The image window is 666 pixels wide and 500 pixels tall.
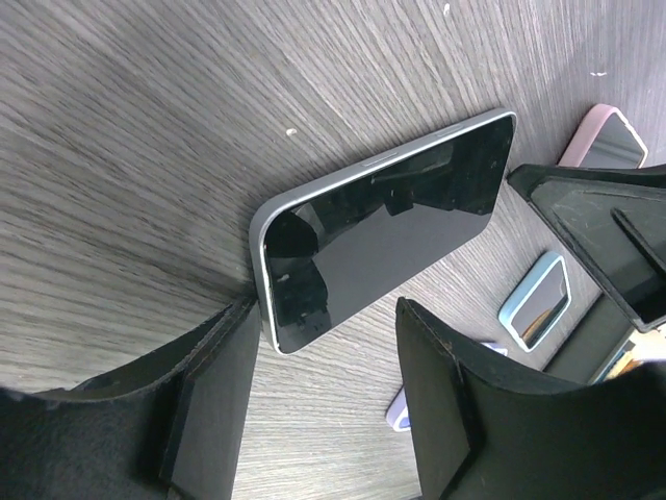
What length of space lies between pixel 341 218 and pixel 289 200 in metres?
0.025

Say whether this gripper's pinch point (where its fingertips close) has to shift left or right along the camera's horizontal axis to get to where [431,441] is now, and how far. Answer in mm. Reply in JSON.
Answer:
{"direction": "right", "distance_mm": 26}

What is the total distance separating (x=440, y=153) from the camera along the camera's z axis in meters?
0.167

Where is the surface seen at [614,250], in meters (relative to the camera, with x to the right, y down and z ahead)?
(0.129, -0.001, 0.186)

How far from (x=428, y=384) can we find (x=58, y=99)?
0.103m

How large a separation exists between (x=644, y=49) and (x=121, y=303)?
13.29 inches

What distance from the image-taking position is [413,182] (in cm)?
16.5

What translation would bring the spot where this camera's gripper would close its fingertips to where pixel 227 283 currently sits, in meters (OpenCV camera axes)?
(-0.033, -0.007, -0.009)

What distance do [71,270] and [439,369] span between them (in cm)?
9.4

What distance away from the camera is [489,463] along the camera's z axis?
6.4 centimetres

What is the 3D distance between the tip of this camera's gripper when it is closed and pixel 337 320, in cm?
3.3

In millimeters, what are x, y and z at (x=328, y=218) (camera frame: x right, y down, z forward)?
(-2, -12, 143)

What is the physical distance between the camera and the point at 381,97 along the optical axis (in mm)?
142

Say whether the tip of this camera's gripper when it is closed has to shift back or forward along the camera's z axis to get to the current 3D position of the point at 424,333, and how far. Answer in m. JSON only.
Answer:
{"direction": "back", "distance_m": 0.047}

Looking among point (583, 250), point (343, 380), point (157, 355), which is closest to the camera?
point (157, 355)

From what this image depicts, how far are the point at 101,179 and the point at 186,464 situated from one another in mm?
68

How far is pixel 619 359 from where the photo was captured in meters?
0.615

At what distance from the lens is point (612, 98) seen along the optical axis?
0.888ft

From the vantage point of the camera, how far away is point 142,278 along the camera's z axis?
0.387ft

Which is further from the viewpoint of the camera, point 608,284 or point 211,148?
point 608,284

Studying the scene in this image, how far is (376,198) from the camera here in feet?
0.507

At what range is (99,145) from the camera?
94 mm

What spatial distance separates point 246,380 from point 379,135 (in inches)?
3.80

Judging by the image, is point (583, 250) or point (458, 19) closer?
point (458, 19)

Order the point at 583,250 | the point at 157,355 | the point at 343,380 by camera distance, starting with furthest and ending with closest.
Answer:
1. the point at 343,380
2. the point at 583,250
3. the point at 157,355

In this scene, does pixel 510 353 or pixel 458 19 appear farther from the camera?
pixel 510 353

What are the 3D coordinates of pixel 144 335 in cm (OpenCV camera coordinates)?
(-6.0, 2.6, 12.8)
